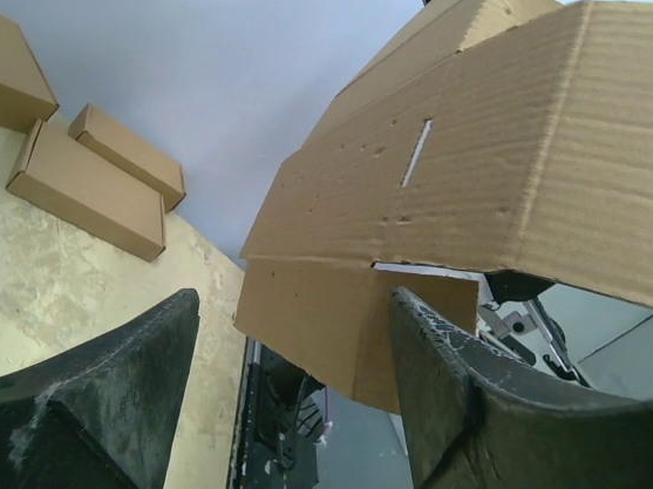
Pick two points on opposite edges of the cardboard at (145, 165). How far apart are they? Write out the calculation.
Real span ≈ 19.6 cm
Endpoints: (78, 114), (184, 195)
Span in the image = √((184 − 78)² + (195 − 114)²) = 133 px
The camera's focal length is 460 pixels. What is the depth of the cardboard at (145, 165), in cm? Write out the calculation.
Distance from the camera = focal length × real span ÷ span in the image = 460 × 19.6 ÷ 133 = 67.8 cm
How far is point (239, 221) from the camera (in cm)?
87.1
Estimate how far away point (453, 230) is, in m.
0.139
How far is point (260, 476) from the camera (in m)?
0.525
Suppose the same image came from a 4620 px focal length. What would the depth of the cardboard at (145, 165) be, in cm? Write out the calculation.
Distance from the camera = focal length × real span ÷ span in the image = 4620 × 19.6 ÷ 133 = 680.8 cm
